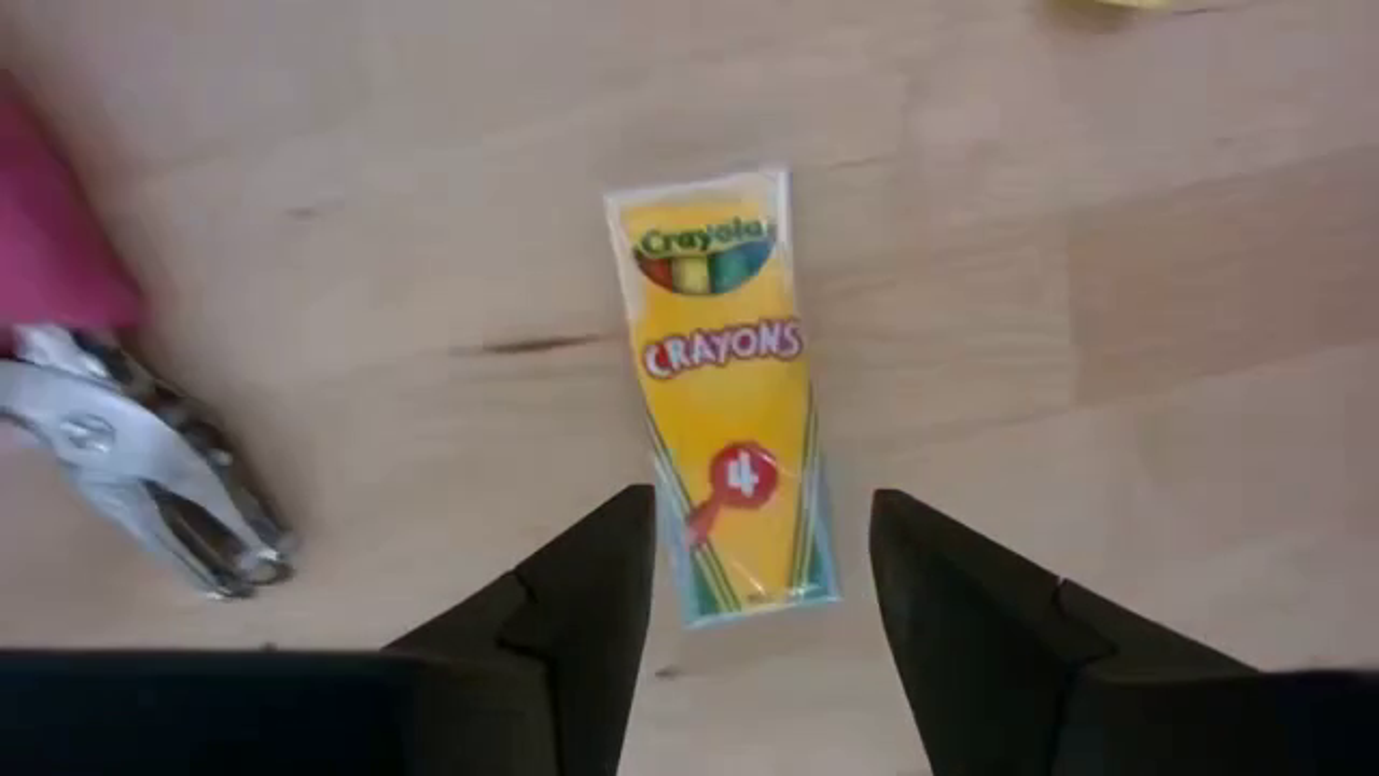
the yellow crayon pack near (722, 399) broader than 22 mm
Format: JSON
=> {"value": true}
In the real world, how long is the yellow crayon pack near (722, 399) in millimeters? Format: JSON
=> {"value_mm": 94}
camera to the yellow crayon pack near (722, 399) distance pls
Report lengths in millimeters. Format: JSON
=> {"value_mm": 146}
